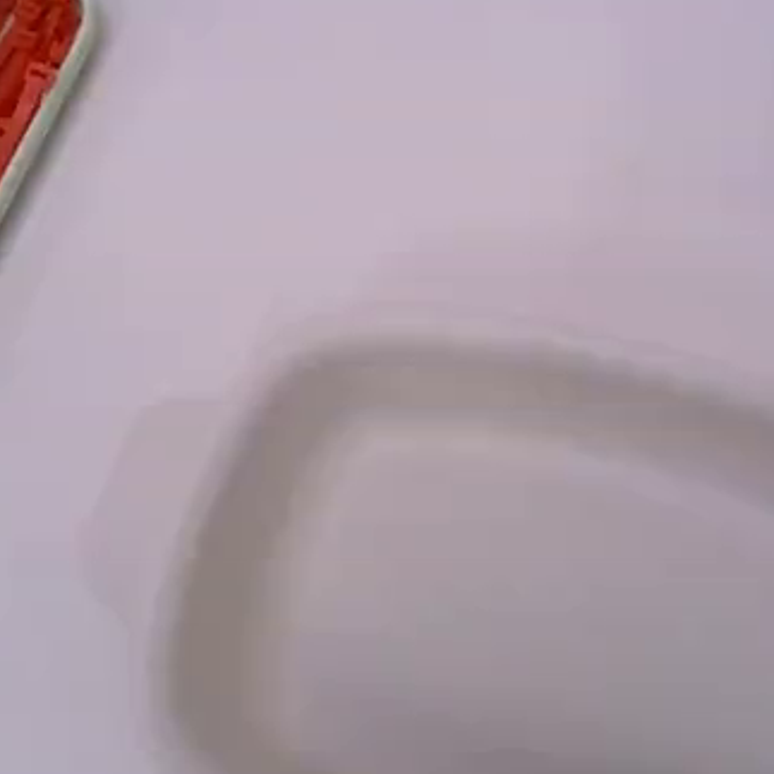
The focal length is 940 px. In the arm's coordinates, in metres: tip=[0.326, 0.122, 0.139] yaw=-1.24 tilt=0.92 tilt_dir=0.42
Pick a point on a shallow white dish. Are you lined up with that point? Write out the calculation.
Shallow white dish: at (545, 573)
Going straight down, the gripper lands at: (472, 763)
Gap right in the picture ≈ 0.023 m
Gap up in the picture ≈ 0.049 m
Picture right, in the arm's axes = (cos(yaw), sin(yaw)) = (cos(-1.24), sin(-1.24)) = (0.325, -0.946)
Picture up, in the arm's axes = (-sin(yaw), cos(yaw)) = (0.946, 0.325)
Move = gap right × picture right + gap up × picture up = 0.023 × (0.325, -0.946) + 0.049 × (0.946, 0.325) = (0.054, -0.006) m
Target = tip + move = (0.326, 0.122) + (0.054, -0.006) = (0.380, 0.116) m
Length of the move = √(0.054² + (-0.006)²) = 0.054 m
Lined up (within 0.02 m)? 0.054 ≥ 0.02, so no
